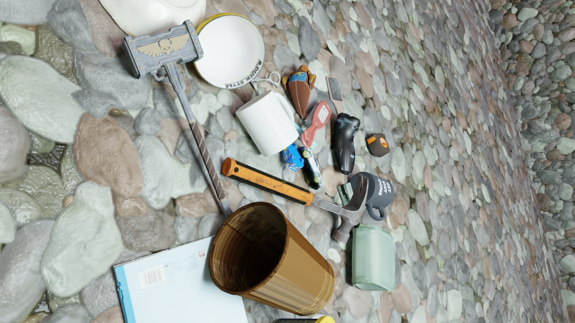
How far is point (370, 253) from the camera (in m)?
0.817
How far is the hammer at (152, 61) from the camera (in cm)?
60.5
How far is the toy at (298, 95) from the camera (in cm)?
85.0
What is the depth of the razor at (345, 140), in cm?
89.8
